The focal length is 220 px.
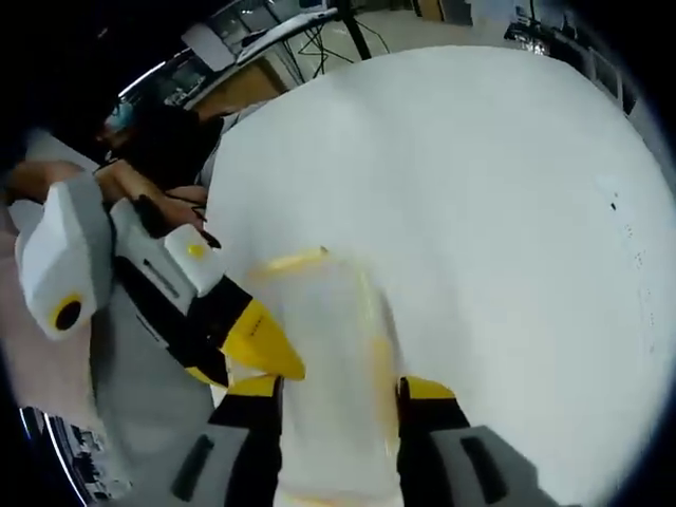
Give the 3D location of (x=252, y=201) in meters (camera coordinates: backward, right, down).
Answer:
(-0.285, -0.121, -0.097)

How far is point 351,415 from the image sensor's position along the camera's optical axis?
0.167 m

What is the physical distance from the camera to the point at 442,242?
182 millimetres

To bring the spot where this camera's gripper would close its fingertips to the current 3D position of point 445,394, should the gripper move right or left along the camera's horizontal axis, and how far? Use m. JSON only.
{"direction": "right", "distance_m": 0.034}

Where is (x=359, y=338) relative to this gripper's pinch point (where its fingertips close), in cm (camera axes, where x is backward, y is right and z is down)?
(-5.7, 0.6, 0.3)

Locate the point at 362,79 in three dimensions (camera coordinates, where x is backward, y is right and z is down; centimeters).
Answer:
(-30.1, 4.3, -35.8)

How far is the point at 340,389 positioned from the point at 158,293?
16.3cm

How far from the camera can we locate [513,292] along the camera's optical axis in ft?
0.484

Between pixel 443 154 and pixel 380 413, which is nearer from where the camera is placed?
pixel 380 413

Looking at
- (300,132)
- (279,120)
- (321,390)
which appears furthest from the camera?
(279,120)

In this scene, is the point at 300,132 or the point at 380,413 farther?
the point at 300,132

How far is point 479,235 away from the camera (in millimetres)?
171

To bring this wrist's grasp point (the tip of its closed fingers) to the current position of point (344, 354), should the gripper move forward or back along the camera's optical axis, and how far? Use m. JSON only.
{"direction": "forward", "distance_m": 0.058}

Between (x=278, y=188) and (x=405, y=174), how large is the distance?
161mm

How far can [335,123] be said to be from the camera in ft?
0.910

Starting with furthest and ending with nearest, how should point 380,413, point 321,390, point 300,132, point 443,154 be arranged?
point 300,132 > point 443,154 > point 321,390 > point 380,413

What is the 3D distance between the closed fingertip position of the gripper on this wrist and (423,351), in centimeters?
6.8

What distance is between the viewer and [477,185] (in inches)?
7.17

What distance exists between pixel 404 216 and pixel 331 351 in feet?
0.467

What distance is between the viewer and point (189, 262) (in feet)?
0.273

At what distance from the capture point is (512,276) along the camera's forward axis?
0.495 ft

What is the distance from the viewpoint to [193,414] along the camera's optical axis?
233mm

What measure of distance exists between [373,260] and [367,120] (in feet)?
0.682

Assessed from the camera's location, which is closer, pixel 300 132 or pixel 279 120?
pixel 300 132

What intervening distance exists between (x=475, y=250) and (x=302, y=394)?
0.678ft

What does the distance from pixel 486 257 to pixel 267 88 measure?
2.214 meters

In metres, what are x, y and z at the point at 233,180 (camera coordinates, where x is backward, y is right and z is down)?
(-0.324, -0.179, -0.153)
